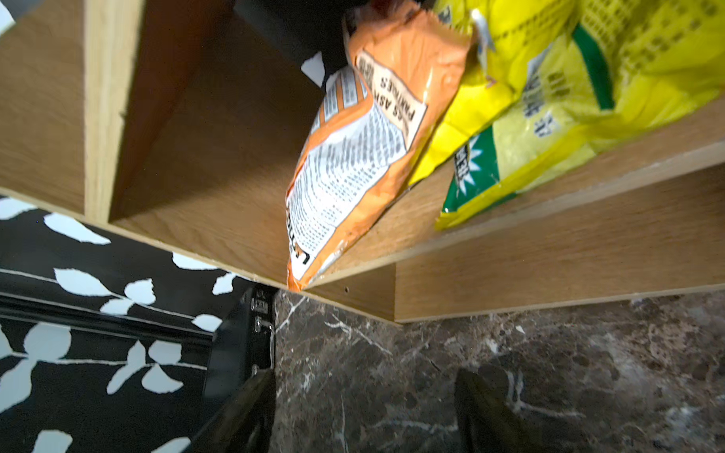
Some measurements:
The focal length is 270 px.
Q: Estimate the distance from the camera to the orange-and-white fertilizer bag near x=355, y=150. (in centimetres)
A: 15.2 centimetres
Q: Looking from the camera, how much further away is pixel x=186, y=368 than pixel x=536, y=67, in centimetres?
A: 63.0 centimetres
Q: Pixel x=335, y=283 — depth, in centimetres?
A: 28.5 centimetres
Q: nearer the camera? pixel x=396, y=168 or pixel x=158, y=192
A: pixel x=396, y=168
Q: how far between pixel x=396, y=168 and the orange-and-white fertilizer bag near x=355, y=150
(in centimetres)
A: 3.0 centimetres
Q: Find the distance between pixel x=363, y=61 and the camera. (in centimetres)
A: 14.0 centimetres
